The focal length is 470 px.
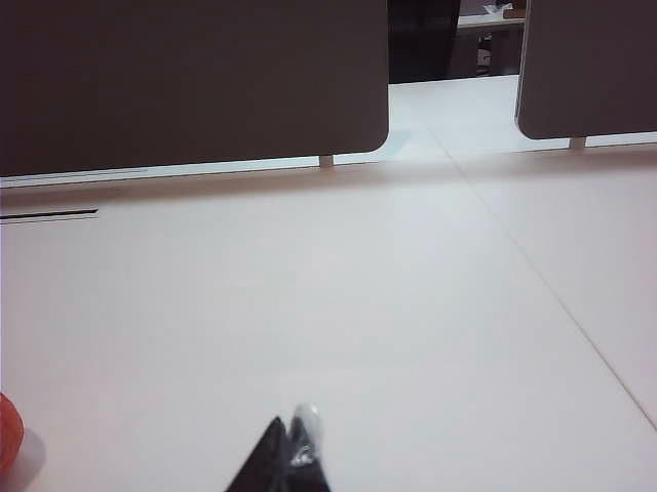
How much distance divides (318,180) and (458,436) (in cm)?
48.9

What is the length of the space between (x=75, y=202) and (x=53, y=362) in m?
0.391

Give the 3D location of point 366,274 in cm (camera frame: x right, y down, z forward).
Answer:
(3.3, 3.0, 46.5)

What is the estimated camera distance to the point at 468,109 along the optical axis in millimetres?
1083

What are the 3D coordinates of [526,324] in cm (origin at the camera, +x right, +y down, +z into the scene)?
(15.6, 6.5, 38.1)

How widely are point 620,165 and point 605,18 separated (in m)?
0.209

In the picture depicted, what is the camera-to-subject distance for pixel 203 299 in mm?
443

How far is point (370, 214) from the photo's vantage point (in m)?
0.595

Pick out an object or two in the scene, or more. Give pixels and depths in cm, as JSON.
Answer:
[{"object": "orange", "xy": [8, 436], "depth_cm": 26.3}]

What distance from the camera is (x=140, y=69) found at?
67.2cm

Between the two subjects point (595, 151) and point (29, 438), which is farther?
point (595, 151)

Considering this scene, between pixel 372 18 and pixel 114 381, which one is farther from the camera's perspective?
pixel 372 18

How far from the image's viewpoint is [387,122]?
0.724 meters

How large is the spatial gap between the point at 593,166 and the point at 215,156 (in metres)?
0.578

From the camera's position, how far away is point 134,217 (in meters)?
0.631

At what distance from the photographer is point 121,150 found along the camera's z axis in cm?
73.4

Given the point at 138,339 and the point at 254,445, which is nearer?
the point at 254,445

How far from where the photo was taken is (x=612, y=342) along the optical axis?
0.356 meters
